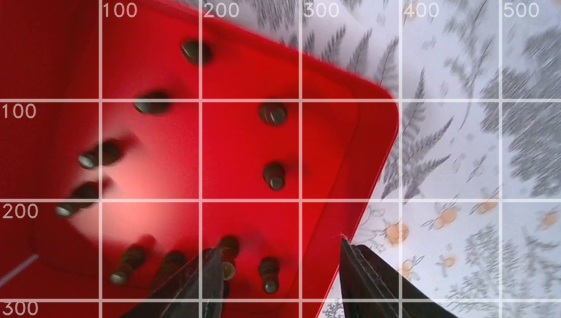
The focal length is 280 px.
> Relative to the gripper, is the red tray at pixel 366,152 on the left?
no
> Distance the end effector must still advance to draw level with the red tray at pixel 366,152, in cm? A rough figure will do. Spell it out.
eight centimetres
